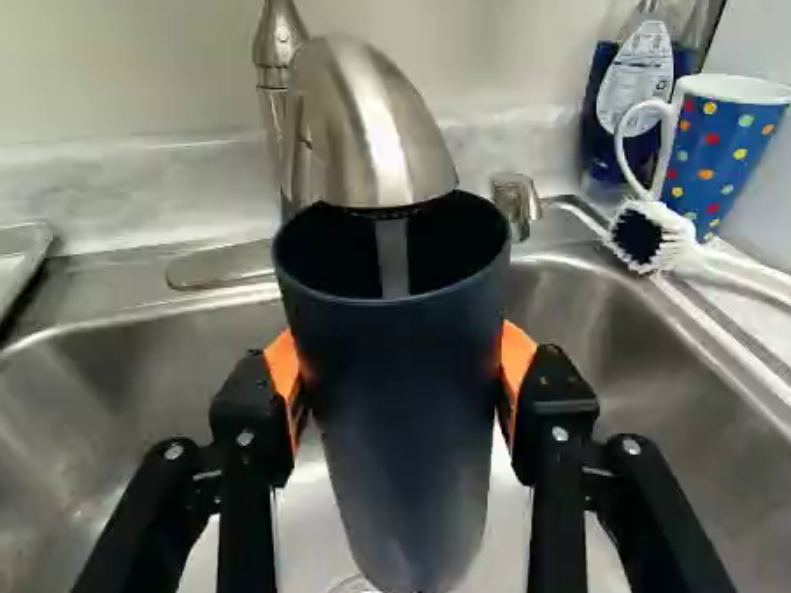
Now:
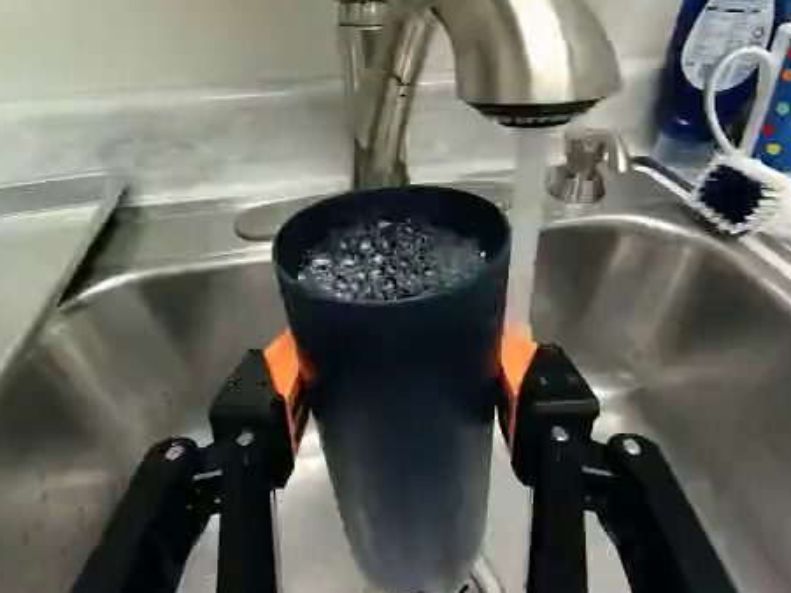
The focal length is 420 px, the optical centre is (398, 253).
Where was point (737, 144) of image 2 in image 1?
[648, 186]
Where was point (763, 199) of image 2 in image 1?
[664, 241]
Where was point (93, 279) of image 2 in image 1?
[18, 334]
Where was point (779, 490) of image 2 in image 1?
hidden
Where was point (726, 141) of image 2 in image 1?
[637, 183]
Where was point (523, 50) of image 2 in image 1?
[364, 152]
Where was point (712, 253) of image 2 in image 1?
[624, 291]
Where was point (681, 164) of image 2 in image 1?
[601, 203]
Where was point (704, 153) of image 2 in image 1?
[619, 194]
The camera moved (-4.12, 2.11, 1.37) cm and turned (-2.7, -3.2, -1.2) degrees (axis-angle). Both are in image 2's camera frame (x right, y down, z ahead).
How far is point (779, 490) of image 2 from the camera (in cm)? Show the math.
Same point in image 1: hidden, so can't triangulate
Depth by eye ~ 31.1 cm
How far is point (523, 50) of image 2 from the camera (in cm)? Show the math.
Same point in image 1: (364, 152)
Lens distortion: small
Corrected for the turn = (364, 152) rotated by (2.7, 3.2, 1.2) degrees = (390, 131)
Shift in x = 390 - 523 = -133 px
Pixels from centre = 390 - 398 = -8 px
Depth = (focal length * move right - pixels from centre * move ahead) / shift = (420 * (-4.12) - (-8) * 1.37) / (-133) = (-1730.4 - (-10.96)) / (-133) = -1719.44 / (-133) = 12.9 cm
